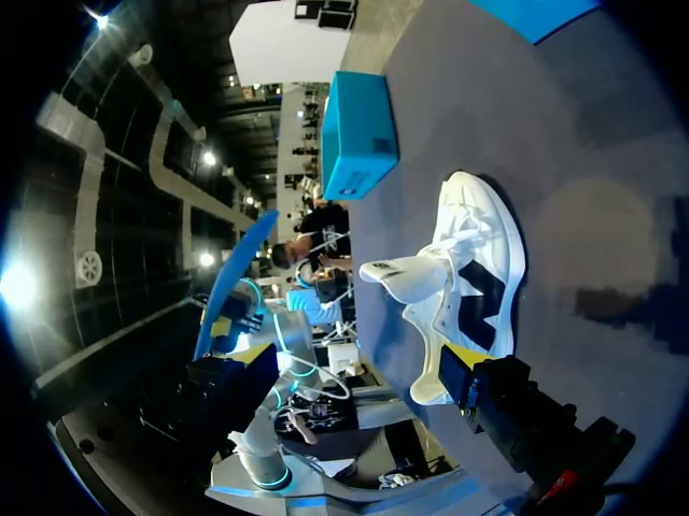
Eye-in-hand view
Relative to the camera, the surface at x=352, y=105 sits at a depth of 46 centimeters.
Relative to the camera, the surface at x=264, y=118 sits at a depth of 619 centimeters.
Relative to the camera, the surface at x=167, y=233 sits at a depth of 438 centimeters.
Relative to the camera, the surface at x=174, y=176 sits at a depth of 441 centimeters.
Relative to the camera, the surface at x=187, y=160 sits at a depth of 488 centimeters.
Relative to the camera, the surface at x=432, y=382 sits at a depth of 24 centimeters.
